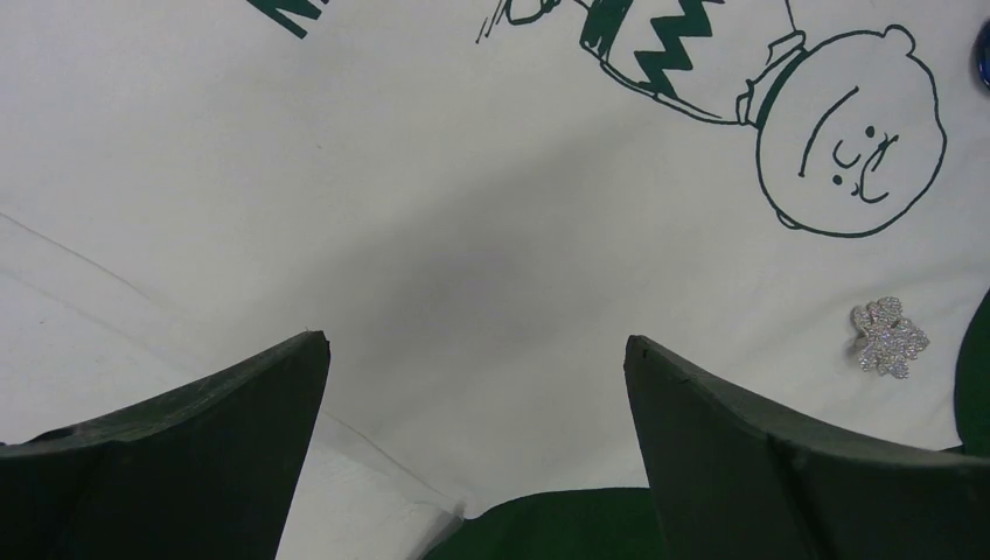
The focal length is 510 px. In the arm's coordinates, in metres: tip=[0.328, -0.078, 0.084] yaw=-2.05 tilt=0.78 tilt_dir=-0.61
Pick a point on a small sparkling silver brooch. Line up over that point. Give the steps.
Small sparkling silver brooch: pixel (892, 341)
Where the gripper would land: (459, 305)
Offset right in the picture ~ 0.217 m
Offset up in the picture ~ -0.021 m
Picture right, in the arm's axes = (cos(yaw), sin(yaw)) = (cos(-2.05), sin(-2.05)) = (-0.461, -0.887)
Picture up, in the arm's axes = (-sin(yaw), cos(yaw)) = (0.887, -0.461)
Move = offset right * picture right + offset up * picture up = 0.217 * (-0.461, -0.887) + (-0.021) * (0.887, -0.461) = (-0.119, -0.183) m
Goal = tip + move = (0.328, -0.078) + (-0.119, -0.183) = (0.209, -0.261) m
Length of the move = sqrt((-0.119)**2 + (-0.183)**2) = 0.218 m
Lined up before the move (within 0.02 m)? 0.218 >= 0.02, so no
